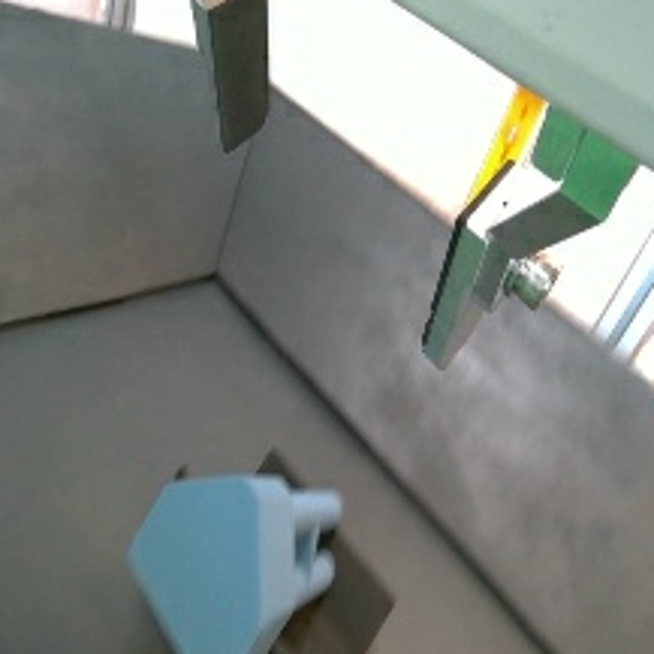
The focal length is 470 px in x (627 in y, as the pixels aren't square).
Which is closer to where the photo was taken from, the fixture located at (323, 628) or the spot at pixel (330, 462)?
The nearer one is the fixture located at (323, 628).
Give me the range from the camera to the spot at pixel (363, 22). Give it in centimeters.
66.1 centimeters or so.
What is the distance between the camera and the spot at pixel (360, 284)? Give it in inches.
About 20.3 inches from the camera.
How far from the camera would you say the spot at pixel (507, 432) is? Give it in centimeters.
Somewhere near 44.7 centimeters.
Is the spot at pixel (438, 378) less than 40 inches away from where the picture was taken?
Yep.
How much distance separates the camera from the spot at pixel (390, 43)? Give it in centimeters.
The camera is 63.7 centimeters from the spot at pixel (390, 43).
